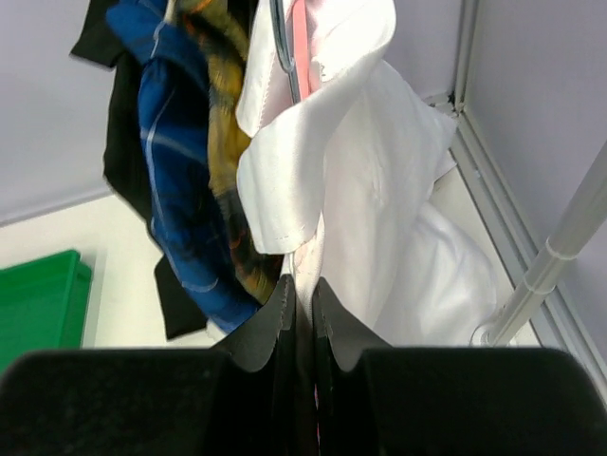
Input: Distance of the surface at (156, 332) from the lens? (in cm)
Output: 66.3 cm.
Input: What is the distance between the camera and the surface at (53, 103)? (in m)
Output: 0.685 m.
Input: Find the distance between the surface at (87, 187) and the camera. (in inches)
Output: 35.0 in.
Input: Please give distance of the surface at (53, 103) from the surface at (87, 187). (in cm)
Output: 24.9 cm.
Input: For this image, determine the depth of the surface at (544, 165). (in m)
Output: 0.542 m.
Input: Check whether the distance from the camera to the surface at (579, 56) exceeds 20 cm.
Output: Yes.
